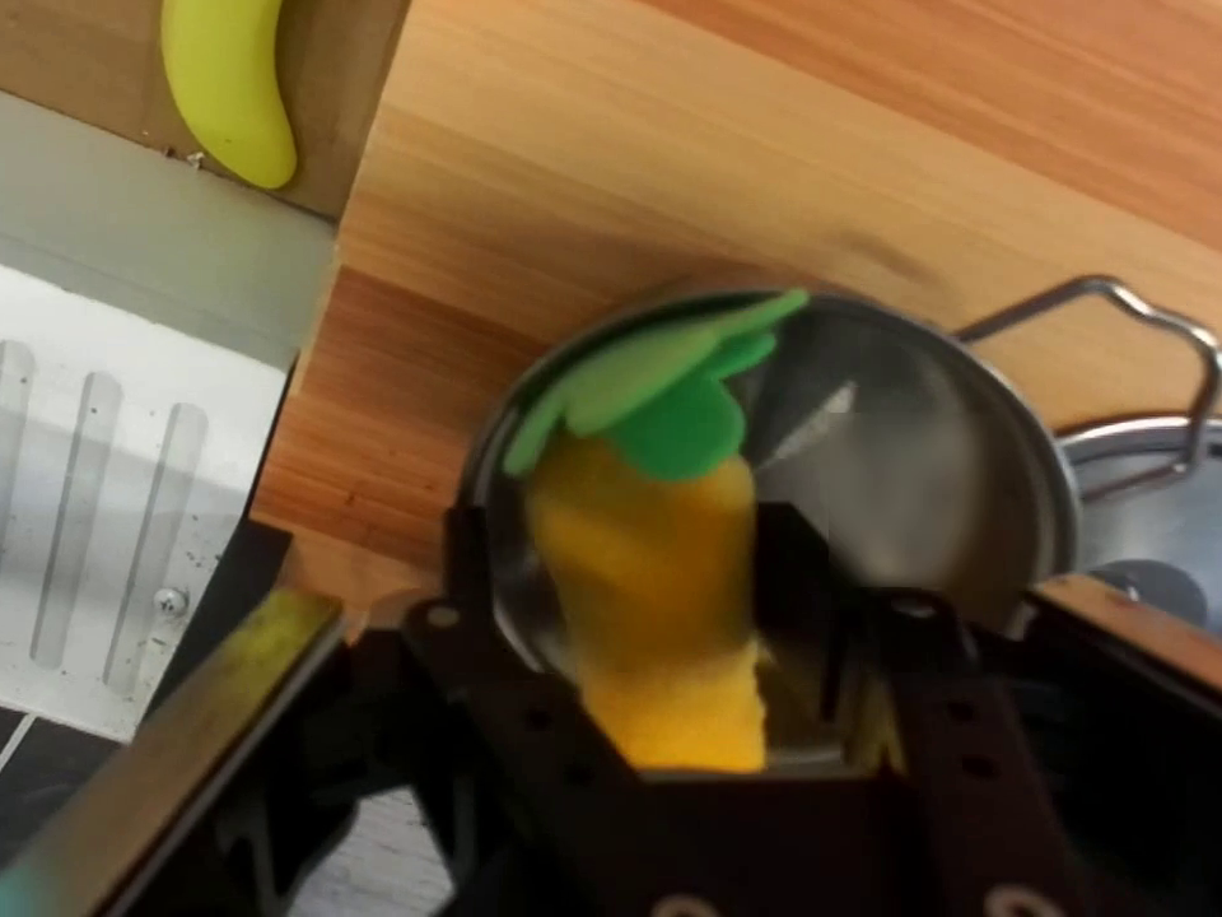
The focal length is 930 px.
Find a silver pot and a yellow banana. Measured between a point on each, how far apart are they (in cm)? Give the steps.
Silver pot: pixel (900, 441), depth ~ 17.7 cm
Yellow banana: pixel (222, 122), depth ~ 25.8 cm
Offset across the image ~ 17.5 cm
Depth offset = 25.8 - 17.7 = 8.1 cm
Distance = sqrt(offset across the image**2 + depth offset**2) = sqrt(17.5**2 + 8.1**2) = 19.3 cm
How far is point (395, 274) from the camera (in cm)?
18.4
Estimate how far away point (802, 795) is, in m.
0.093
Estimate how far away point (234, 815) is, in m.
0.091
